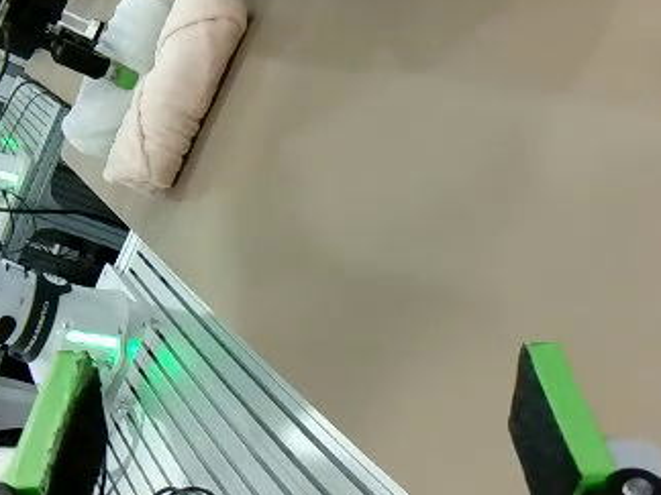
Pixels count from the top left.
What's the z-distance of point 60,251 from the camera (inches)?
85
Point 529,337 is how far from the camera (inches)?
14
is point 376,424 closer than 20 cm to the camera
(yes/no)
no
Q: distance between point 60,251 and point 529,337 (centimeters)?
203
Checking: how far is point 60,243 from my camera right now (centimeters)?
214
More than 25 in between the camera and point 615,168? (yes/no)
no
